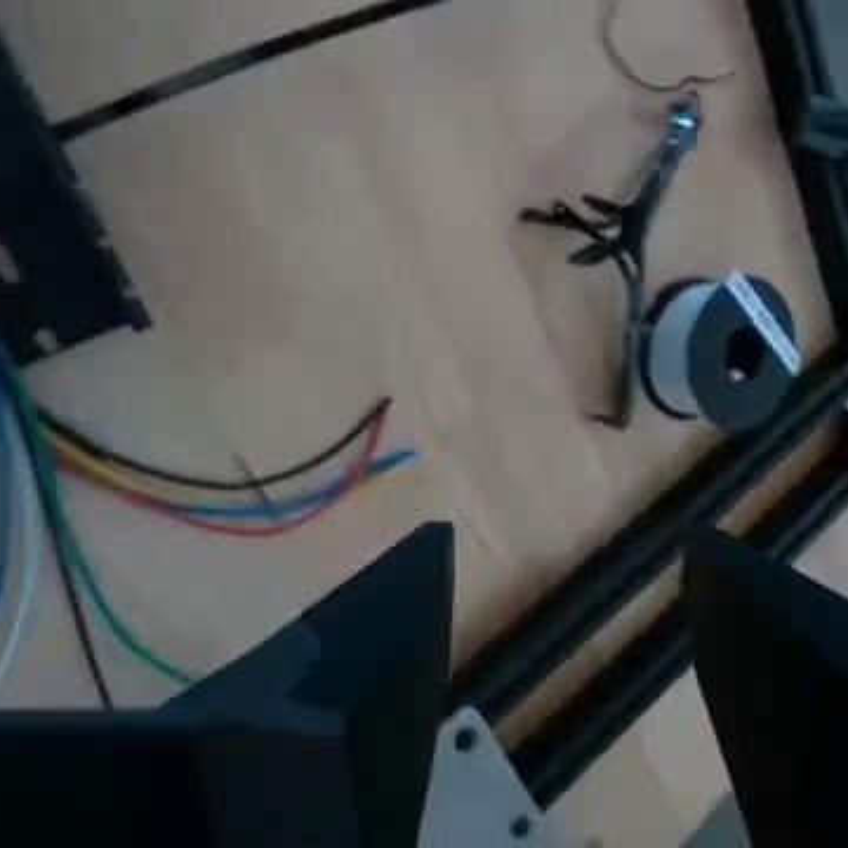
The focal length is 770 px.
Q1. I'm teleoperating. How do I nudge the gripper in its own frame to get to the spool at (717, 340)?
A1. right by 0.086 m / down by 0.027 m / forward by 0.230 m

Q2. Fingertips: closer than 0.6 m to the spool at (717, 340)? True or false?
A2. true

